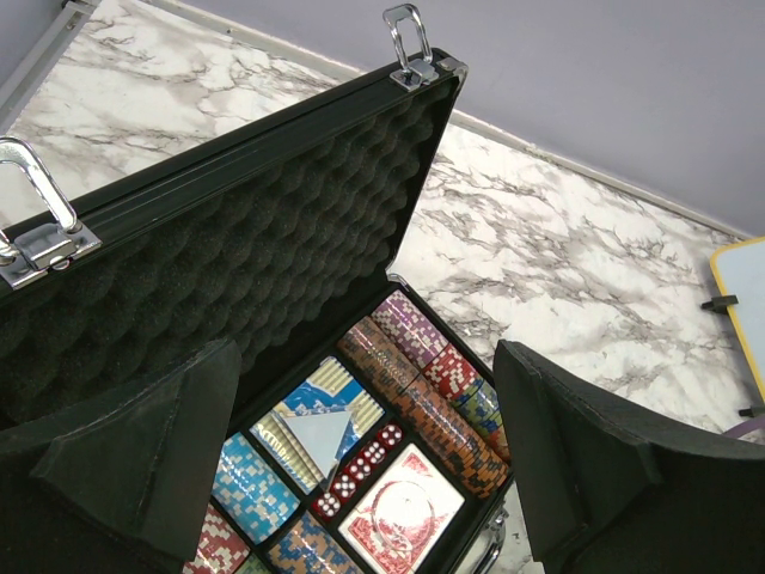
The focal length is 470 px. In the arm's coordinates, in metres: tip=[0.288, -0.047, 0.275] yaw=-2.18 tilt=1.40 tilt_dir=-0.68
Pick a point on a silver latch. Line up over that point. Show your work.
Silver latch: at (51, 245)
Going straight down, the gripper lands at: (263, 464)
Error right in the picture ≈ -0.098 m
Error up in the picture ≈ 0.025 m
Picture right, in the arm's axes = (cos(yaw), sin(yaw)) = (cos(-2.18), sin(-2.18)) = (-0.572, -0.820)
Picture up, in the arm's axes = (-sin(yaw), cos(yaw)) = (0.820, -0.572)
Move = error right · picture right + error up · picture up = -0.098 · (-0.572, -0.820) + 0.025 · (0.820, -0.572) = (0.077, 0.066) m
Target = tip + move = (0.288, -0.047) + (0.077, 0.066) = (0.365, 0.019) m
Length of the move = √(0.077² + 0.066²) = 0.101 m
Lined up before moving (within 0.02 m)? 0.101 ≥ 0.02, so no
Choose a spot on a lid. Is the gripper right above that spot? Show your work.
Lid: at (237, 239)
Going straight down, the gripper lands at: (263, 464)
Error right in the picture ≈ -0.045 m
Error up in the picture ≈ 0.083 m
Picture right, in the arm's axes = (cos(yaw), sin(yaw)) = (cos(-2.18), sin(-2.18)) = (-0.572, -0.820)
Picture up, in the arm's axes = (-sin(yaw), cos(yaw)) = (0.820, -0.572)
Move = error right · picture right + error up · picture up = -0.045 · (-0.572, -0.820) + 0.083 · (0.820, -0.572) = (0.094, -0.011) m
Target = tip + move = (0.288, -0.047) + (0.094, -0.011) = (0.382, -0.058) m
Length of the move = √(0.094² + (-0.011)²) = 0.095 m
Lined up (within 0.02 m)? 0.095 ≥ 0.02, so no
